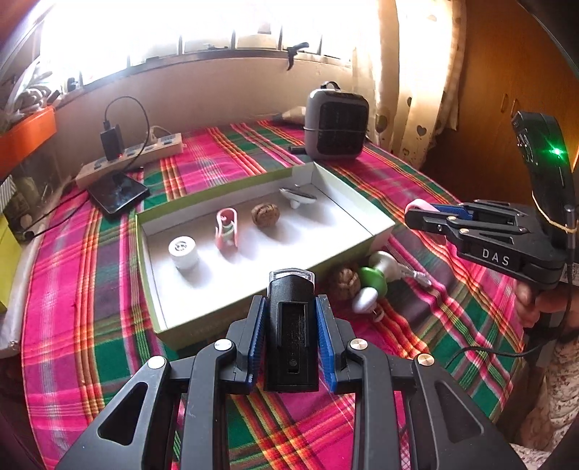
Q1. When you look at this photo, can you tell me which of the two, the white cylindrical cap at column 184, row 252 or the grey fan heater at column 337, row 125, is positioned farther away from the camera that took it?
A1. the grey fan heater

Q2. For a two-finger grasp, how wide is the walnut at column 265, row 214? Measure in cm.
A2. 3 cm

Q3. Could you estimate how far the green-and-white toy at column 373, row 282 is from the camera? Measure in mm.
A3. 180 mm

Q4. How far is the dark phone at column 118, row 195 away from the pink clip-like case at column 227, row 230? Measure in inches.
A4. 8 in

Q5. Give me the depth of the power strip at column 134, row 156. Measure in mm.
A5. 334 mm

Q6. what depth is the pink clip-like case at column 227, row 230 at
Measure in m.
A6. 0.22 m

